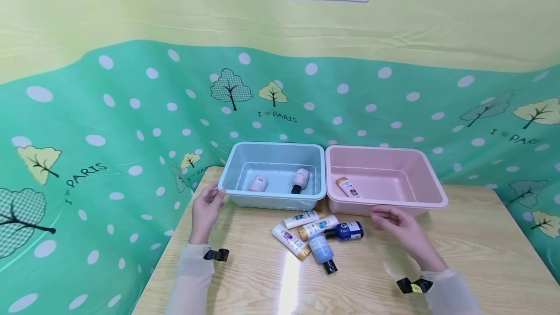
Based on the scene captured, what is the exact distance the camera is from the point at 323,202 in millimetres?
672

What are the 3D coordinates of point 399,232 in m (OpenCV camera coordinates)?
(0.242, 0.171, 0.423)

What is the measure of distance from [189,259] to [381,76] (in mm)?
585

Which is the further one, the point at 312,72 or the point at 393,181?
the point at 393,181

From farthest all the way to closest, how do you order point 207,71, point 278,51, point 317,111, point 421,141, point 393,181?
1. point 393,181
2. point 421,141
3. point 317,111
4. point 207,71
5. point 278,51

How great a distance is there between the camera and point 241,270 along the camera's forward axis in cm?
53.2

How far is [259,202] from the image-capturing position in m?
0.621

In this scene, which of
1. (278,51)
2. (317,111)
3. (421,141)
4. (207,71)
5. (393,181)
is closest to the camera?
(278,51)

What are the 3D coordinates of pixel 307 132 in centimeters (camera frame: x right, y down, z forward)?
(7.2, -8.2, 60.1)

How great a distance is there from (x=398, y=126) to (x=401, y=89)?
12.3 cm

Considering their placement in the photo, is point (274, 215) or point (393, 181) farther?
point (393, 181)

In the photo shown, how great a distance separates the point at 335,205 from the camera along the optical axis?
0.593 m

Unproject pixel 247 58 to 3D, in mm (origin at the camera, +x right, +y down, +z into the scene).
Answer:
(-80, -245, 456)

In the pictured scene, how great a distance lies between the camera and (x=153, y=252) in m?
0.639

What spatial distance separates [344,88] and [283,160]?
34.6 centimetres

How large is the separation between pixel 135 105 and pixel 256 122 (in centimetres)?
29.3

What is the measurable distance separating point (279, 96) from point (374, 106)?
0.789ft

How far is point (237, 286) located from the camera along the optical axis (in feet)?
1.677

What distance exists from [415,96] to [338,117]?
17.7 centimetres

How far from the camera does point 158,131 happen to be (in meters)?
0.560

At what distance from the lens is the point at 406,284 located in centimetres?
41.9

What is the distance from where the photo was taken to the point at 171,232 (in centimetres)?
60.1

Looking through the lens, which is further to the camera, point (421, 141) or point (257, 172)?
point (257, 172)
